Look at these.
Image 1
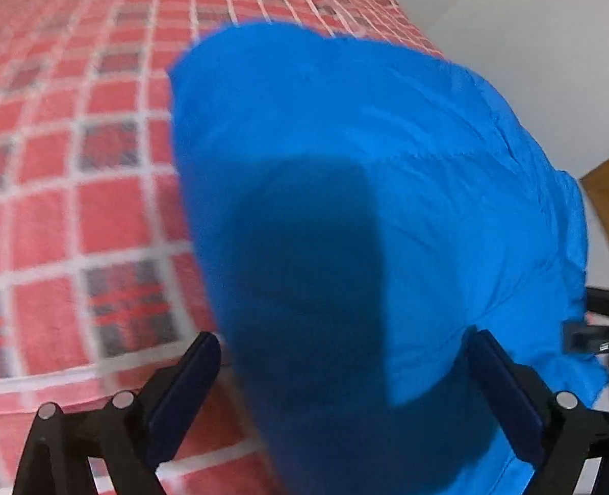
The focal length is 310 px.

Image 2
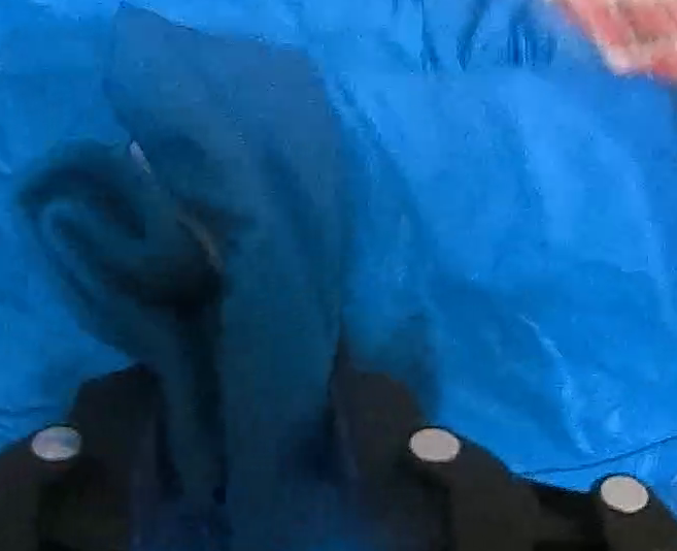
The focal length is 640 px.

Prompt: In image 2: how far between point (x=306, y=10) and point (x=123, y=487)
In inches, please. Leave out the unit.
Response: 7.4

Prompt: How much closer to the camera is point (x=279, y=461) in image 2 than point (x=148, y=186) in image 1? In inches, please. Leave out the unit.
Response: 1.7

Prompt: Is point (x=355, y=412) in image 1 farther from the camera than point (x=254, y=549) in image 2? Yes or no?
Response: No.

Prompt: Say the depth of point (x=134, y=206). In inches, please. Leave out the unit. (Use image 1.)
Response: 5.9

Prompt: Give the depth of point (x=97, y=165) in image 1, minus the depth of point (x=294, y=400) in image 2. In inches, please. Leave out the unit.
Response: 1.4

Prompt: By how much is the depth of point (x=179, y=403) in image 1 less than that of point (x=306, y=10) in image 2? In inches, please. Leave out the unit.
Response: 5.4

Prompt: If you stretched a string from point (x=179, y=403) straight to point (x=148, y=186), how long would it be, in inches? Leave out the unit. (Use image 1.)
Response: 4.8

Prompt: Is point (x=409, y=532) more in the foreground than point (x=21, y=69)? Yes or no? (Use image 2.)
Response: Yes.

